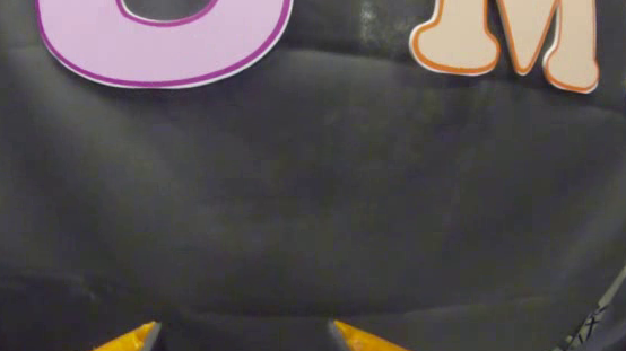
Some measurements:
i need the depth for the spot at pixel 356,12
(Unit: centimetres)
Answer: 30.4
Tell me how far into the scene the spot at pixel 471,146 sits, measured from the camera. (Unit: centimetres)
Answer: 38.6
between the spot at pixel 371,11 and the spot at pixel 488,198 which is further from camera
Answer: spot at pixel 488,198
Quick sanity check: the spot at pixel 252,125 more than 45 cm out from the camera? Write 1 for yes and 0 for no.
Answer: 0
Between the spot at pixel 128,140 and the spot at pixel 216,270, which is at greater depth?
Answer: spot at pixel 216,270
What's the 3D distance the spot at pixel 216,270 to the spot at pixel 371,11 (centimetres)?
Answer: 35.9
